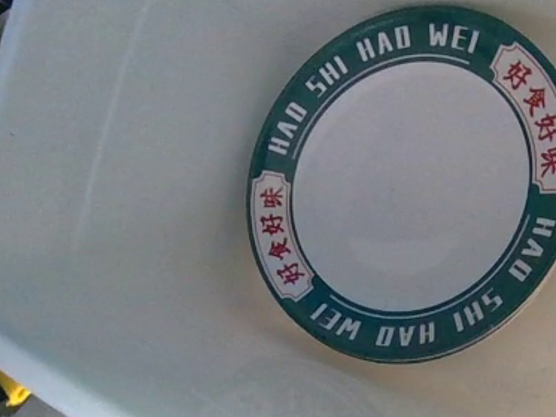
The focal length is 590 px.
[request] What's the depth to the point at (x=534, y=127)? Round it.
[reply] approx. 26 centimeters
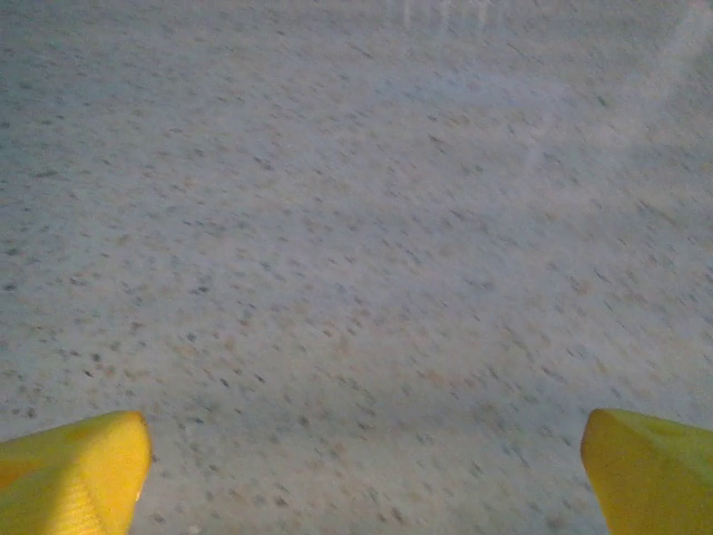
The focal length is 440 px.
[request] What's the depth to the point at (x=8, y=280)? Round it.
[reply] approx. 17 centimeters
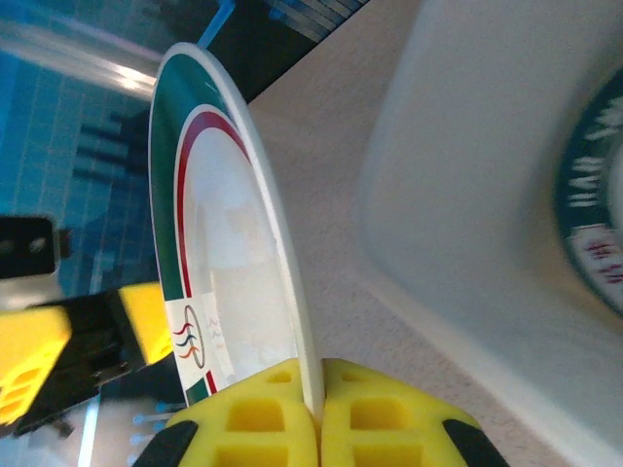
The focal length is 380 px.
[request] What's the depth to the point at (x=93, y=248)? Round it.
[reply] approx. 69 centimeters
